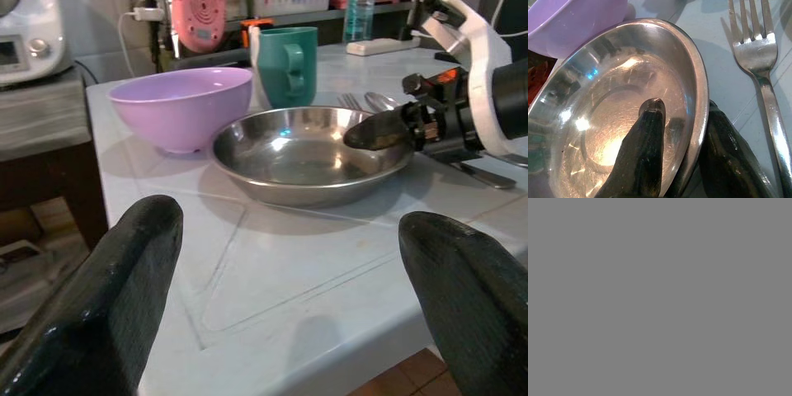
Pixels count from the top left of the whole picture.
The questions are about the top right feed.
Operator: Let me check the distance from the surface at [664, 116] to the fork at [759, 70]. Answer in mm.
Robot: 70 mm
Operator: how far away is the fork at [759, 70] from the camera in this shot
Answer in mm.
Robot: 106 mm
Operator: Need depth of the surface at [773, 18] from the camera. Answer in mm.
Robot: 121 mm
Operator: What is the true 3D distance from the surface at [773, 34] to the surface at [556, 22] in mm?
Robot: 165 mm
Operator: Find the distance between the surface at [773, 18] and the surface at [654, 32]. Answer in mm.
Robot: 88 mm
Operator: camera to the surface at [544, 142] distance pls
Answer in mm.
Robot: 164 mm
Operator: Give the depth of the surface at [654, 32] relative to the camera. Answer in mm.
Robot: 131 mm
